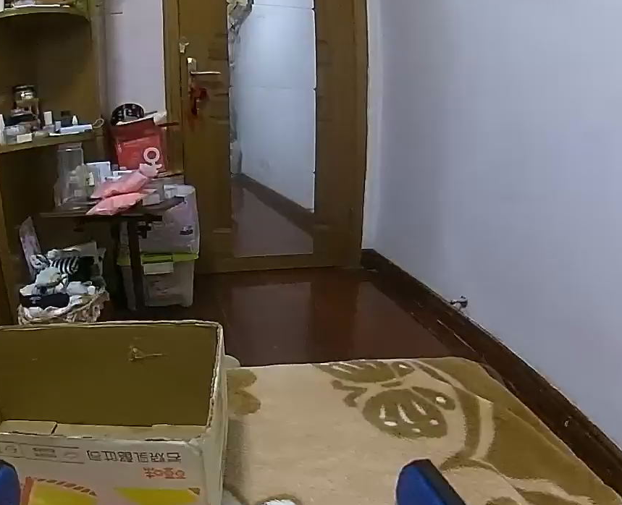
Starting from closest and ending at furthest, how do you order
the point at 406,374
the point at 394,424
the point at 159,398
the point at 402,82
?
the point at 159,398 < the point at 394,424 < the point at 406,374 < the point at 402,82

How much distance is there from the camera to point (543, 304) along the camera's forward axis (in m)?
1.205

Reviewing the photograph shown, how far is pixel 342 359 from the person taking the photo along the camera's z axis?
1453mm

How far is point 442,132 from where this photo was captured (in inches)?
65.07

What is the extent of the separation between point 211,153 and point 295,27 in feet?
2.373

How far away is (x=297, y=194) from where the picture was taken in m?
2.139

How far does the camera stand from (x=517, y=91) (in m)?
1.235

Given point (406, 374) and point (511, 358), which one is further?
point (511, 358)

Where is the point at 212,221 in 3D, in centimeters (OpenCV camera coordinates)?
(-43.9, -14.7, 199.0)

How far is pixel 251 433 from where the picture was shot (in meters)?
0.378

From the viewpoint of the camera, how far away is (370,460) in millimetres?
352

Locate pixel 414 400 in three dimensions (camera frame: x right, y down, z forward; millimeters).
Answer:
(115, 151, 449)

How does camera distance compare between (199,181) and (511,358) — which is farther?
(199,181)

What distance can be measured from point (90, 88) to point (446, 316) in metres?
1.532

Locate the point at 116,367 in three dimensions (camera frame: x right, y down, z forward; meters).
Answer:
(-0.167, 0.098, 0.352)

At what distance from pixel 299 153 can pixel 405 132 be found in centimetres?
50.7

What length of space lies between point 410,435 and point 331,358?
1087mm

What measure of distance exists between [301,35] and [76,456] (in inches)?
80.85

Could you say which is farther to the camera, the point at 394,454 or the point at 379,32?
the point at 379,32

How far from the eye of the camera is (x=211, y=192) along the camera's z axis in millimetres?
1950

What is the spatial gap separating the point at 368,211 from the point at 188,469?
81.55 inches

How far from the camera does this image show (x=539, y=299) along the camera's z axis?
1.222 m

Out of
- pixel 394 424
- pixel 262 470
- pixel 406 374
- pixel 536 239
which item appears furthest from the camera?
pixel 536 239
